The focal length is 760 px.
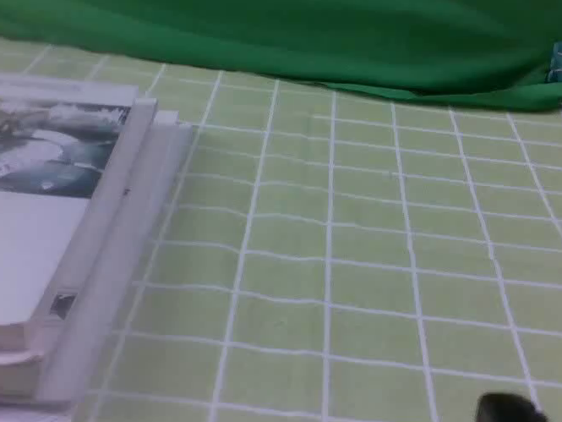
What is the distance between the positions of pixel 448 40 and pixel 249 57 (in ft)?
0.528

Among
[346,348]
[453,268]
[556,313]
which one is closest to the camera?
[346,348]

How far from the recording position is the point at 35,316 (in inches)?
12.35

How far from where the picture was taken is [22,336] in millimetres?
305

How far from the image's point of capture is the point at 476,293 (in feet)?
1.323

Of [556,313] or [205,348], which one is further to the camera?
[556,313]

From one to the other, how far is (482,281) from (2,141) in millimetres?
274

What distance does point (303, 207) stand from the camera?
0.467m

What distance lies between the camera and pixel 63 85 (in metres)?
0.494

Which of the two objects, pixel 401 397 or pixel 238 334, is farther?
pixel 238 334

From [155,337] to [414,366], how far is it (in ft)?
0.398

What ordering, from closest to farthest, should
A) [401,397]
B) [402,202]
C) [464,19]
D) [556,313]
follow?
[401,397]
[556,313]
[402,202]
[464,19]

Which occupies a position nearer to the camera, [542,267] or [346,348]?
[346,348]

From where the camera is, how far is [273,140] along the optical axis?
1.768ft

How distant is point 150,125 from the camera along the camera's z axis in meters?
0.469

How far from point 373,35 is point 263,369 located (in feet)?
1.179

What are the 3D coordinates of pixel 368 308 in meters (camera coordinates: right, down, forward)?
(0.045, 0.050, 0.387)

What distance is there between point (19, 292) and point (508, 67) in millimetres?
438

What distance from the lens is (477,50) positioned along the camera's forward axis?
61.4 cm

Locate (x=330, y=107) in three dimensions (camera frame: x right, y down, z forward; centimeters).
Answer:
(3.9, -8.0, 59.6)

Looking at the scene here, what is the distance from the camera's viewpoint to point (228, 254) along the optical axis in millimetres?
418

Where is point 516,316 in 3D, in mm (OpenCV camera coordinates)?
(121, 54, 389)

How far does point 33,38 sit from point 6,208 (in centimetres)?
31.8
